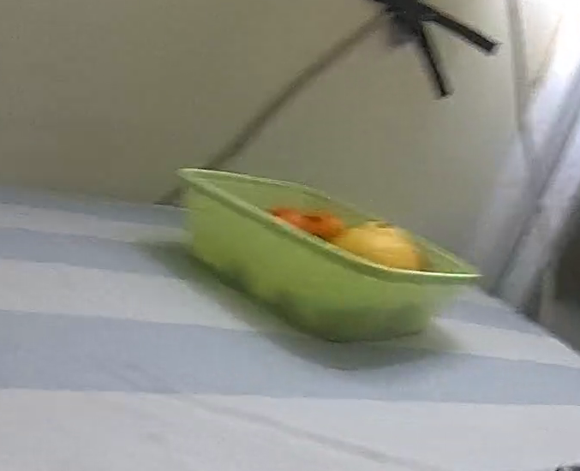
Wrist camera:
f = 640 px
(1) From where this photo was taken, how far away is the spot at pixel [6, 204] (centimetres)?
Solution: approx. 41.5 centimetres
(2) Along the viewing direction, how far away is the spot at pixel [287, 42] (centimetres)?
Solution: approx. 56.8 centimetres
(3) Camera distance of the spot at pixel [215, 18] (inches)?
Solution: approx. 20.5 inches
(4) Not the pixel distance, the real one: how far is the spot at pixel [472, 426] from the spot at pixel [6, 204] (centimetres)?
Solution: approx. 33.4 centimetres
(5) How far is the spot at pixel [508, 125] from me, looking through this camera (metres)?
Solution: approx. 0.775 metres
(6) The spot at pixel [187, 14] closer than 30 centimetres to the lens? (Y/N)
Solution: N
